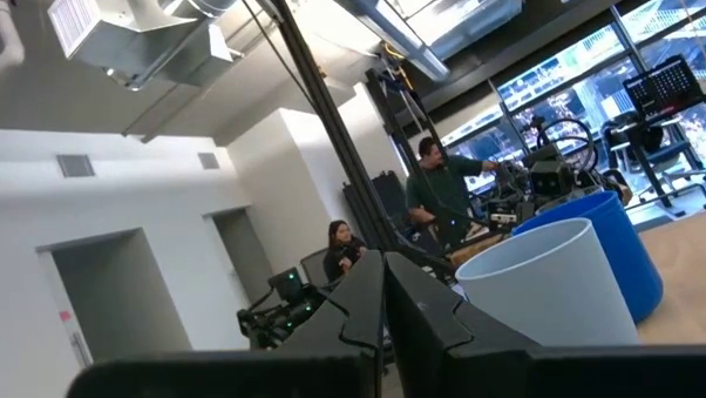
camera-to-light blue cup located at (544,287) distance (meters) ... 0.2
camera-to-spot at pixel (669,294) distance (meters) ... 0.3
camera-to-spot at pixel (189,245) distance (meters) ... 3.9
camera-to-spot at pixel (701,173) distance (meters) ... 3.5
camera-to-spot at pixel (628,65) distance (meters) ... 4.0
